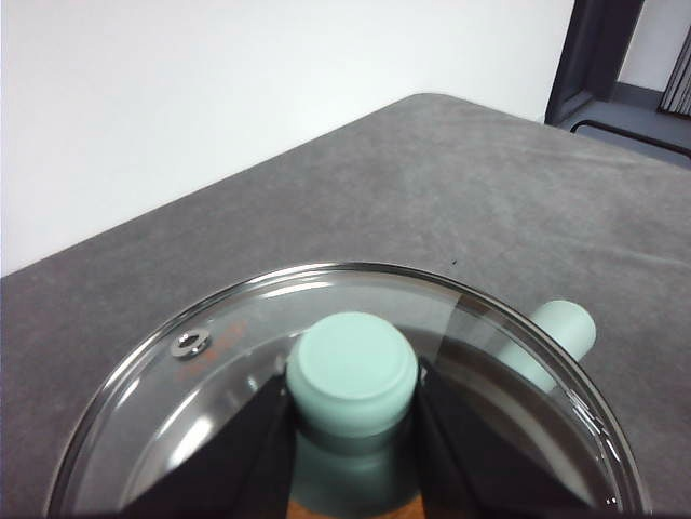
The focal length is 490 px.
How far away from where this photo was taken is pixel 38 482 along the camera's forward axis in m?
0.30

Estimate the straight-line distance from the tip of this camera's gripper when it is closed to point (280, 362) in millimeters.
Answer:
52

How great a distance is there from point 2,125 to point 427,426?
44.5 centimetres

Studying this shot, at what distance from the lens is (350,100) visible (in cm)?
69.1

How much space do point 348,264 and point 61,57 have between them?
1.170 feet

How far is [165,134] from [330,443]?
1.546 ft

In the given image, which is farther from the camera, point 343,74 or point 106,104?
point 343,74

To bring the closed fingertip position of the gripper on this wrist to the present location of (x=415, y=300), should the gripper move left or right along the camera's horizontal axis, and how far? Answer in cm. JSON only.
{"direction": "right", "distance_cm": 2.3}

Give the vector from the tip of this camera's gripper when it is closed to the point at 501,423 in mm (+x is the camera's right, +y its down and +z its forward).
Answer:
(48, 25, 41)

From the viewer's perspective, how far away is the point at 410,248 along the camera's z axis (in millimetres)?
490

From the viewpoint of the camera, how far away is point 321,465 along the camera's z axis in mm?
109

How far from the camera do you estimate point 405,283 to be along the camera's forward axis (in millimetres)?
193

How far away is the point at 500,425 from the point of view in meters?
0.16

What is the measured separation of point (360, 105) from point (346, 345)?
650mm

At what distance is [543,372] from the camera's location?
16.9 centimetres

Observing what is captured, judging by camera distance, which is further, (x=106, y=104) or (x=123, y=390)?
(x=106, y=104)

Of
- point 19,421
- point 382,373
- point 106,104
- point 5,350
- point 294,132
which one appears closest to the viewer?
point 382,373

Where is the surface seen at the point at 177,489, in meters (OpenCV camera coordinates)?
(-0.026, 0.034, 0.072)

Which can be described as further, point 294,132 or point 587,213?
point 294,132

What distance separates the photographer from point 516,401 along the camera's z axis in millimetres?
168

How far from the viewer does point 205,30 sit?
48.8cm

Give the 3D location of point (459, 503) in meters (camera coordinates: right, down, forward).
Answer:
(0.016, 0.037, 0.075)

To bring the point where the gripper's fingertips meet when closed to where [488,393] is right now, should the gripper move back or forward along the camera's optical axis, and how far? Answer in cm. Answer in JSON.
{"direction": "forward", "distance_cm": 4.8}

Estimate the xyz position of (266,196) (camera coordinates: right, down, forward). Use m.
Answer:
(-0.099, -0.072, 0.553)

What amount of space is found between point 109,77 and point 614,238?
514mm

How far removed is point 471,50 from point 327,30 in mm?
372

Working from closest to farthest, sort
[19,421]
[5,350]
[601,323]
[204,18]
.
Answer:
[19,421], [5,350], [601,323], [204,18]
